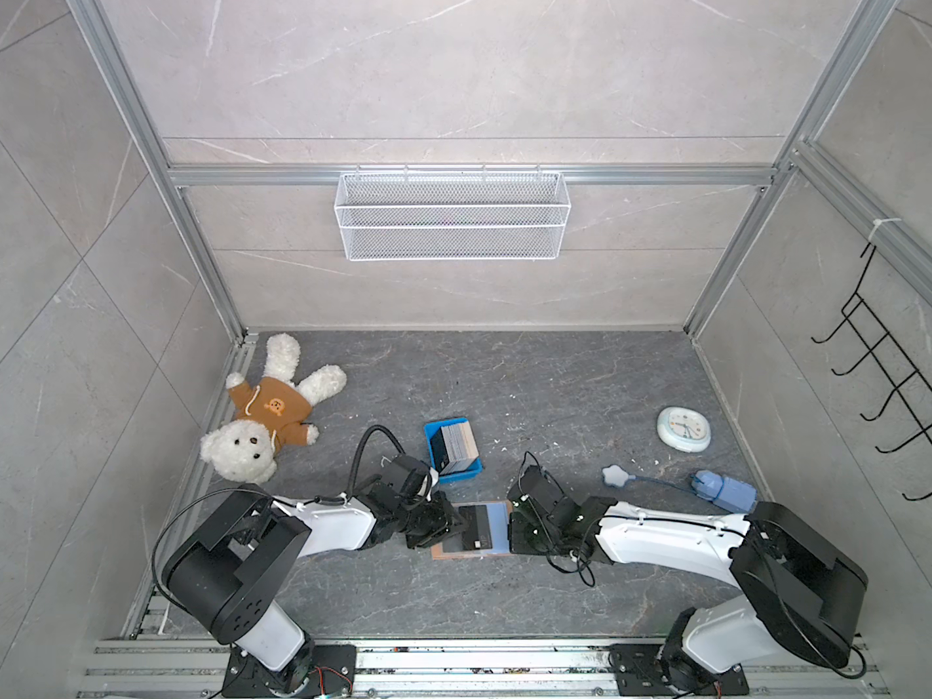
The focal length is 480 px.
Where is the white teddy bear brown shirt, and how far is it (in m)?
(271, 410), 0.974 m
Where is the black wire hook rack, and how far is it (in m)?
(889, 360), 0.736 m
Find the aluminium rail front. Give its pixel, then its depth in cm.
(430, 690), 74.0 cm
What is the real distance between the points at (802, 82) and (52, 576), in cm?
143.4
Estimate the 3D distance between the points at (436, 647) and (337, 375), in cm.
56.7
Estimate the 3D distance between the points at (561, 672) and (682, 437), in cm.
52.1
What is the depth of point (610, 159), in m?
0.93
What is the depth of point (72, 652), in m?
0.74
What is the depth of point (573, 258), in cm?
110.1
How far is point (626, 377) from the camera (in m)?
1.14
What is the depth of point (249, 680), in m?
0.73
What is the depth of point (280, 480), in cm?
96.6
